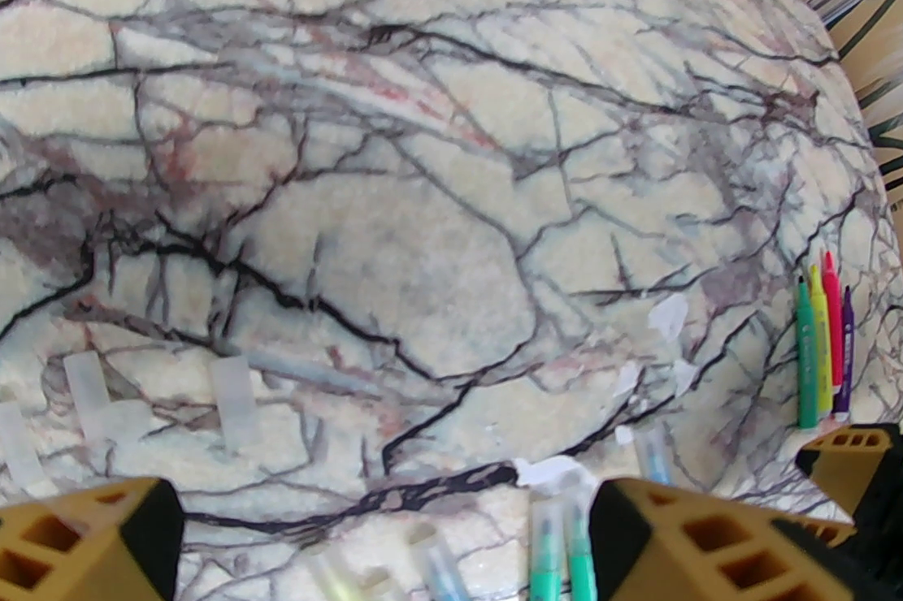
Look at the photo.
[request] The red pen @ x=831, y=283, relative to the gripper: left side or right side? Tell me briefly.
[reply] Right, judging by the image.
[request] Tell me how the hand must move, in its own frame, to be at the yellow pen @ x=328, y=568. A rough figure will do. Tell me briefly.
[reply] The yellow pen @ x=328, y=568 is 17mm left, 122mm down and 50mm forward.
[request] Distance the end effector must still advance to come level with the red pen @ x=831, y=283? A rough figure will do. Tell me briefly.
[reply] The red pen @ x=831, y=283 is 203mm ahead.
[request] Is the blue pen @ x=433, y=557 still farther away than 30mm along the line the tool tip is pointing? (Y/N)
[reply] Y
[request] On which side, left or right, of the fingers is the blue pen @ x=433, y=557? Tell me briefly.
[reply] Right, no doubt.
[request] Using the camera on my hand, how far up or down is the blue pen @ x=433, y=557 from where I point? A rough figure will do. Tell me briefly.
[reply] 129mm down in the tool frame.
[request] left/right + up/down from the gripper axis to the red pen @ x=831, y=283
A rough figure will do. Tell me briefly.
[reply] Move the gripper 386mm right and 97mm down.
